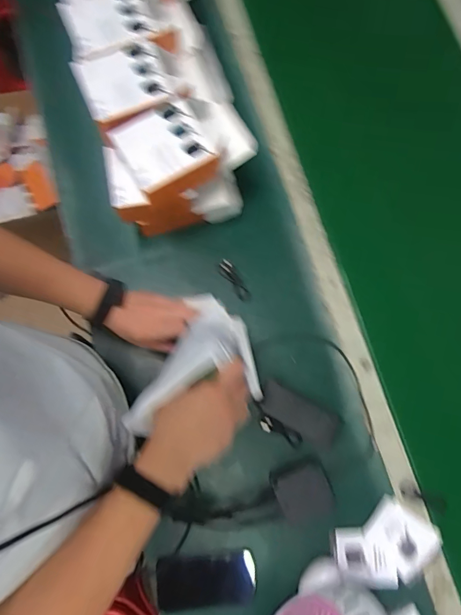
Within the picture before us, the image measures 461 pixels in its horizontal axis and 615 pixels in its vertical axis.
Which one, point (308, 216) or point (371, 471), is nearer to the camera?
point (371, 471)

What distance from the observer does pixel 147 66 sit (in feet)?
1.86

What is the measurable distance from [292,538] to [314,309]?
362mm

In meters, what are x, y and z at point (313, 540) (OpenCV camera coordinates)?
(0.129, 0.361, 0.633)

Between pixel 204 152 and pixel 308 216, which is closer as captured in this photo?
pixel 204 152

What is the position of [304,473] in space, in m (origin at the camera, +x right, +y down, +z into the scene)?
(0.113, 0.254, 0.625)

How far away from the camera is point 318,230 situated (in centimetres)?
72.7

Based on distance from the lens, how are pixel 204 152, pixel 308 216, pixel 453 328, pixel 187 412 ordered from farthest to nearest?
pixel 453 328 → pixel 308 216 → pixel 204 152 → pixel 187 412

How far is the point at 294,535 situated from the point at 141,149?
0.60 meters

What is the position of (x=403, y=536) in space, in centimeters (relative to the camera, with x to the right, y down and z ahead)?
(26.3, 34.7, 61.9)

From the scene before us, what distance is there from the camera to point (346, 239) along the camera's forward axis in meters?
1.03

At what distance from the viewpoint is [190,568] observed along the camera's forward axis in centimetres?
61.3

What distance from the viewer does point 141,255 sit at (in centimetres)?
72.2

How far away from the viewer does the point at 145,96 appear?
1.814ft

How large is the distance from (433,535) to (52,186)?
3.649ft

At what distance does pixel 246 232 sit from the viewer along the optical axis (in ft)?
2.38

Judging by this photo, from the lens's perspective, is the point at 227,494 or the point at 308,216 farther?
the point at 308,216

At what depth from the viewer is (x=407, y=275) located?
3.007ft

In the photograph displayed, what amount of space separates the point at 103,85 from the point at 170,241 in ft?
0.85

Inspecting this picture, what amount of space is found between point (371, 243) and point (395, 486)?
22.24 inches

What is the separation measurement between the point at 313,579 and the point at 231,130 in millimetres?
647

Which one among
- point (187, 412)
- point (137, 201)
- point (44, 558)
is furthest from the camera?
point (137, 201)

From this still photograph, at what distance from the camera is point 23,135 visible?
1217 mm
